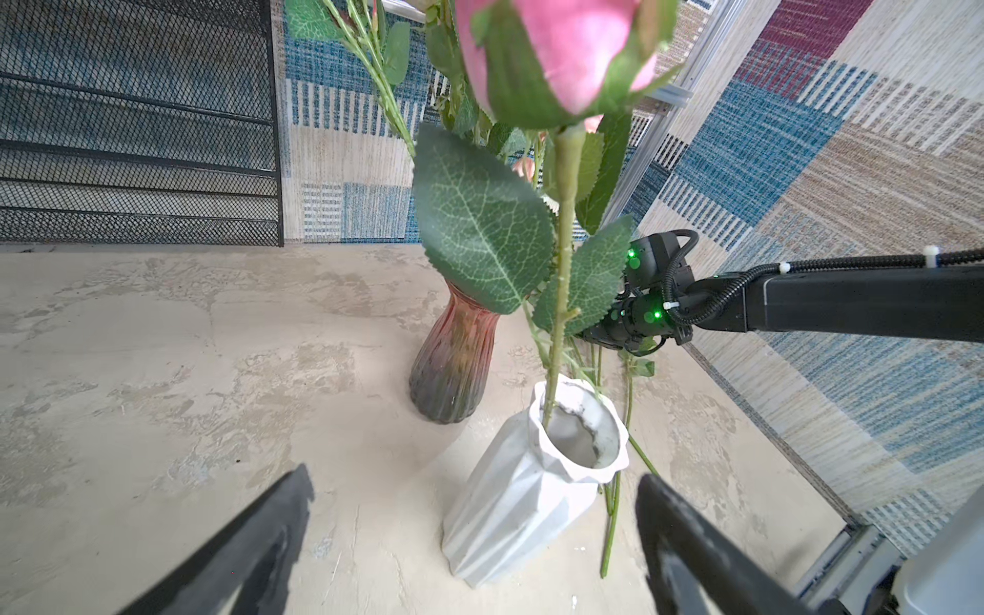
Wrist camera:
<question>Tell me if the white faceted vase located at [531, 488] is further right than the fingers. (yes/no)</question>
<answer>yes</answer>
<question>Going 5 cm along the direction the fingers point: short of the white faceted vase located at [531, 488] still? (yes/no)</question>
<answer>yes</answer>
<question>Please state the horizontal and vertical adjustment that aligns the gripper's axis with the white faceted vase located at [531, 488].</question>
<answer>right: 4.1 cm / down: 12.3 cm</answer>
